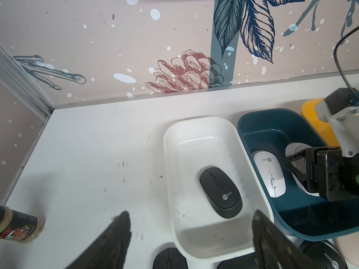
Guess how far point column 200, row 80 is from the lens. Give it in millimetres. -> 529 millimeters
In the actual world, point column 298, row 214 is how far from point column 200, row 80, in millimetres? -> 436 millimeters
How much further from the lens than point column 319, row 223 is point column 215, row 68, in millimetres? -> 233 millimeters
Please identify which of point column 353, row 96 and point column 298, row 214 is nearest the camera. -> point column 353, row 96
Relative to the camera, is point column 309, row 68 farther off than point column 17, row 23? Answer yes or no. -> yes
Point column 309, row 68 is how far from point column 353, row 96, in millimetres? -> 462 millimeters
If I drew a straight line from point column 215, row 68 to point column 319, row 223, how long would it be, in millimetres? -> 455 millimeters
